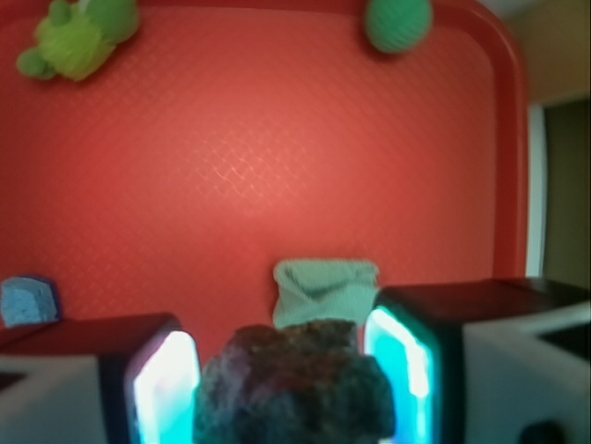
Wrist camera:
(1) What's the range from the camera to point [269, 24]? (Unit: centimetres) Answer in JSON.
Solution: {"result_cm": 19.4}
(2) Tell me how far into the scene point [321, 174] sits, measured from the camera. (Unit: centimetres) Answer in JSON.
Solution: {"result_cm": 20.8}
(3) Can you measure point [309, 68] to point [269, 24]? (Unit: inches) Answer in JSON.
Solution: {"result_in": 1.5}
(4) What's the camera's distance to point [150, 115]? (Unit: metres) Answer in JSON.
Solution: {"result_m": 0.191}
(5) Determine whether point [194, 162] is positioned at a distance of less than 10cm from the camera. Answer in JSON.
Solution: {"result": false}
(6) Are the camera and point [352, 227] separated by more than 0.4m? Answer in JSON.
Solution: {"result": false}
